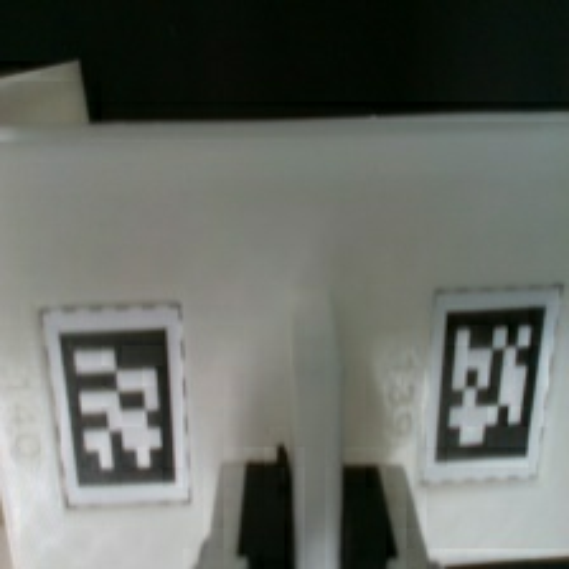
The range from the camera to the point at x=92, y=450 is 3.2 in.
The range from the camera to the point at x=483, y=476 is 3.4 in.
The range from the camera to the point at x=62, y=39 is 4.9 in.
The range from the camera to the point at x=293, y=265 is 3.0 in.
